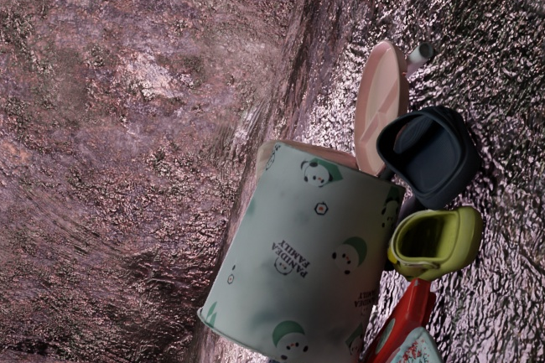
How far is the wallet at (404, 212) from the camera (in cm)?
110.2
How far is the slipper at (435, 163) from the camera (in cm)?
96.6
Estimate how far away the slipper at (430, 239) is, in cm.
93.2
